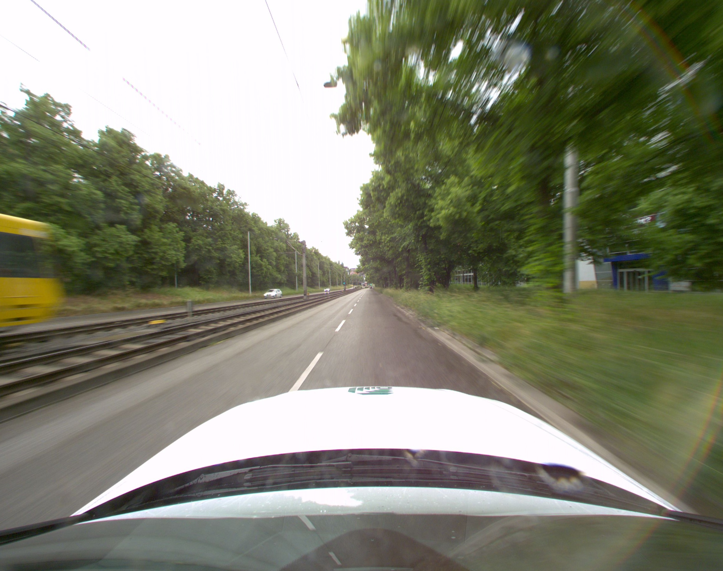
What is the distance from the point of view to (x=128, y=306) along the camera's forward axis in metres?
21.4

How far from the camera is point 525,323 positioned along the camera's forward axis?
5200 millimetres

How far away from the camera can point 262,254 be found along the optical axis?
52613mm

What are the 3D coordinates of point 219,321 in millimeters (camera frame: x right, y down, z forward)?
(-6518, 1645, 12008)

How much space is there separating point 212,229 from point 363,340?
129ft

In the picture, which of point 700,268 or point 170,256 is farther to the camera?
point 170,256

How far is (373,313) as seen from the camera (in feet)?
49.8

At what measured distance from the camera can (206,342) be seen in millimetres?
7049

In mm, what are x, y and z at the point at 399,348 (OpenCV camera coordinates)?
(801, 1538, 6494)

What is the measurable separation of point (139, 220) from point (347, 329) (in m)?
25.1

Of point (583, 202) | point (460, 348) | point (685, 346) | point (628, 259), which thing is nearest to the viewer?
point (685, 346)

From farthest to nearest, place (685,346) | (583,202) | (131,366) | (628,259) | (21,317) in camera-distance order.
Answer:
1. (628,259)
2. (583,202)
3. (21,317)
4. (131,366)
5. (685,346)

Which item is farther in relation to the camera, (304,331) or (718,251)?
(718,251)

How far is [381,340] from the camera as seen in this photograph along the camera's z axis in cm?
756

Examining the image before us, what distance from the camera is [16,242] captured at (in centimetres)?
878

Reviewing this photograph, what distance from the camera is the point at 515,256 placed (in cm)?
2153

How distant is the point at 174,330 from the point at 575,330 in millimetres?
11055

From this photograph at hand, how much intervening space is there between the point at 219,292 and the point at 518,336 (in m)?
40.4

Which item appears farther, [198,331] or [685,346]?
[198,331]

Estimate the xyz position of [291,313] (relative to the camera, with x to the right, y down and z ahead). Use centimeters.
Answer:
(-409, 158, 1469)

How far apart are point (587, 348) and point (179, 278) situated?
5215 centimetres

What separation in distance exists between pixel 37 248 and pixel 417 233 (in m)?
14.5

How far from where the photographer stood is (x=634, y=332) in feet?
14.7
